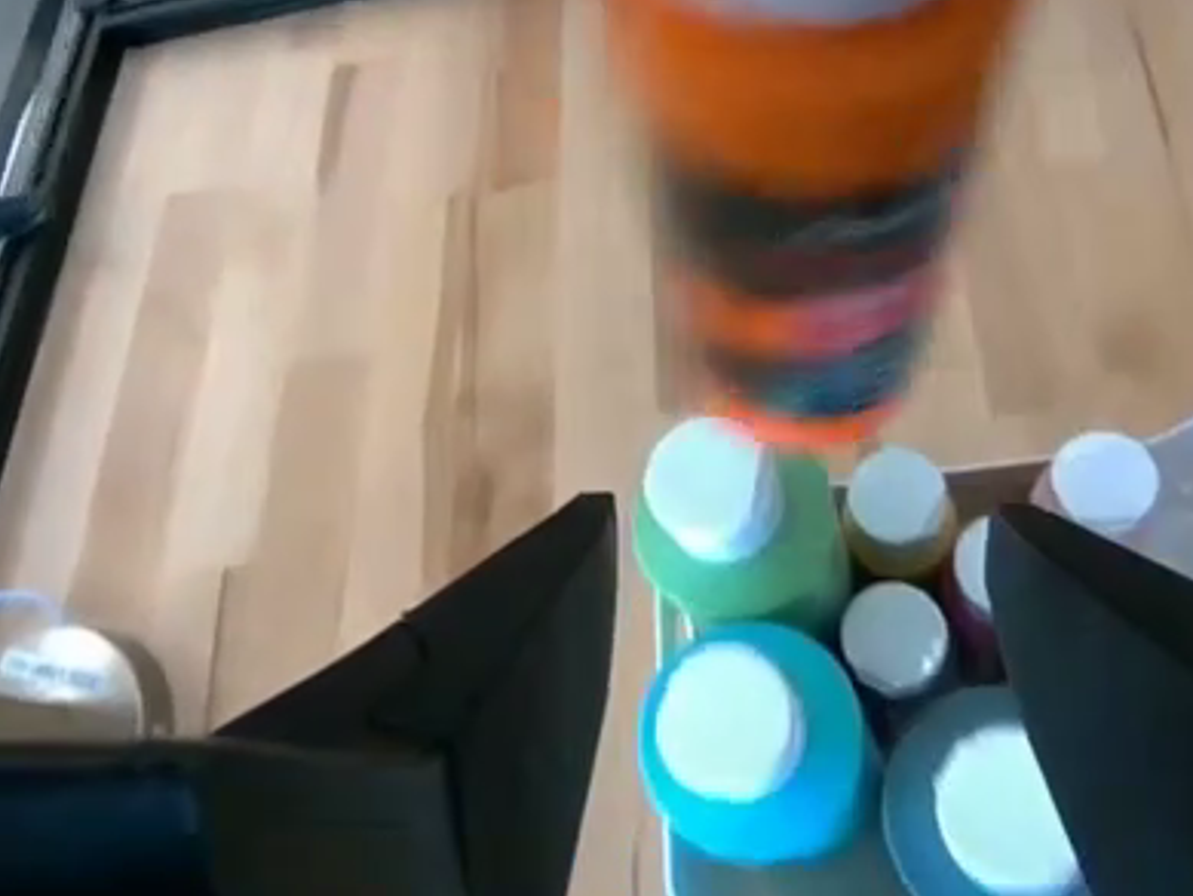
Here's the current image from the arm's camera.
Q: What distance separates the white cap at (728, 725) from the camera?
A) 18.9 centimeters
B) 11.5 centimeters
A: A) 18.9 centimeters
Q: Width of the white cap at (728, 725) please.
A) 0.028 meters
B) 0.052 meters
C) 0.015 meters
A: A) 0.028 meters
